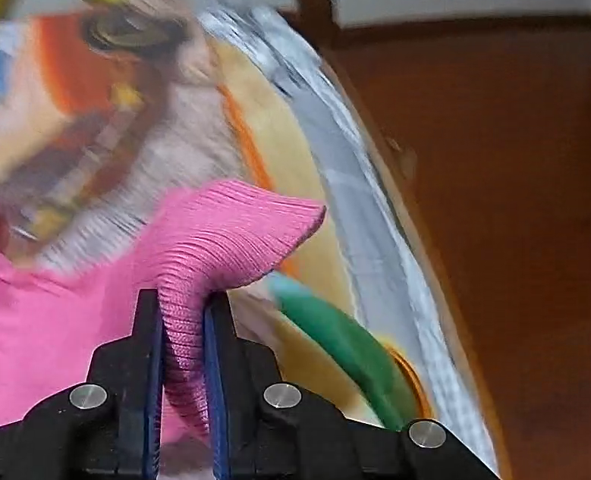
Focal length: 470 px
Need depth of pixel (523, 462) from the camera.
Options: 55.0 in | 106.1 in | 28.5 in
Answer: 28.5 in
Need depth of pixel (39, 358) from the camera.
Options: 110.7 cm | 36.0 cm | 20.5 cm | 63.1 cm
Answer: 20.5 cm
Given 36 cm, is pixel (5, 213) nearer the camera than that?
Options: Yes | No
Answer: Yes
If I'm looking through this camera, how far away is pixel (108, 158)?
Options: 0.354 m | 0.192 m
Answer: 0.354 m
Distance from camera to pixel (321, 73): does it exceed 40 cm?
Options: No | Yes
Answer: Yes
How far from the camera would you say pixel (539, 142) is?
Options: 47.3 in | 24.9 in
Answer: 47.3 in
